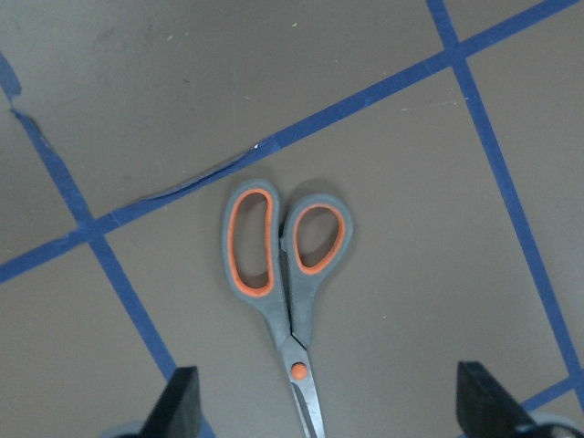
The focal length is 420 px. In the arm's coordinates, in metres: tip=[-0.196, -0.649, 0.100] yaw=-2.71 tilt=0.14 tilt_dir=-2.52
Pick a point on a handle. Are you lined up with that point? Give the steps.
Handle: pixel (266, 297)
Where the gripper would land: (294, 306)
Gap right in the image ≈ -0.016 m
Gap up in the image ≈ 0.006 m
Image right, in the arm's axes = (cos(yaw), sin(yaw)) = (cos(-2.71), sin(-2.71)) = (-0.908, -0.418)
Image up, in the arm's axes = (-sin(yaw), cos(yaw)) = (0.418, -0.908)
Move = gap right × image right + gap up × image up = -0.016 × (-0.908, -0.418) + 0.006 × (0.418, -0.908) = (0.017, 0.001) m
New position = tip + move = (-0.196, -0.649) + (0.017, 0.001) = (-0.179, -0.648) m
Length of the move = √(0.017² + 0.001²) = 0.017 m
Lined up (within 0.02 m)? 0.017 < 0.02, so yes
